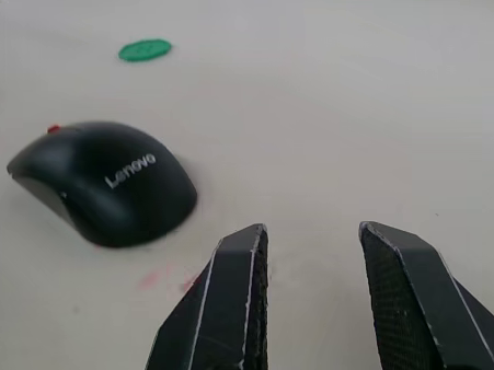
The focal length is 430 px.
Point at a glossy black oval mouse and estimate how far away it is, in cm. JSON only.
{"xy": [107, 177], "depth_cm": 19.7}
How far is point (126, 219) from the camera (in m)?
0.19
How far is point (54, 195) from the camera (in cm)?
20.5
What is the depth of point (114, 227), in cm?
19.4
